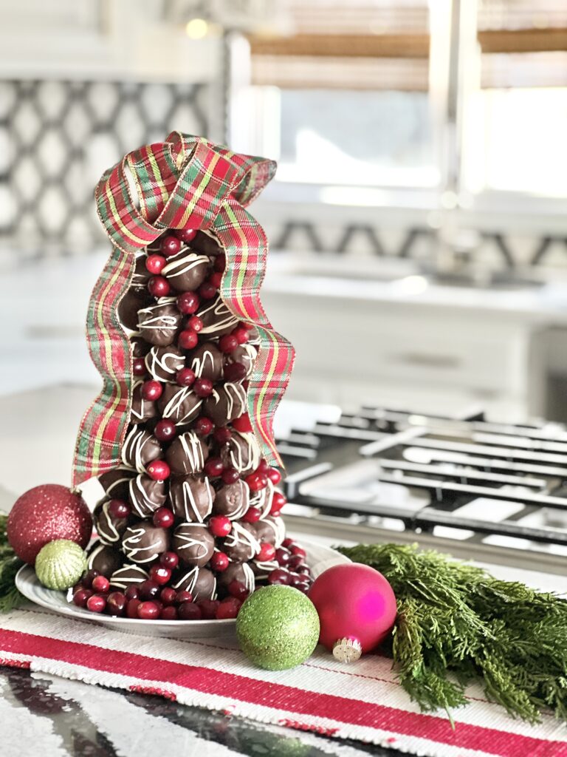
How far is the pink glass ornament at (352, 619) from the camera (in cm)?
77.3
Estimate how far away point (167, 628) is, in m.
0.80
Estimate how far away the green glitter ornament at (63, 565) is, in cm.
83.9
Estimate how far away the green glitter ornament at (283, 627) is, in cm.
73.7
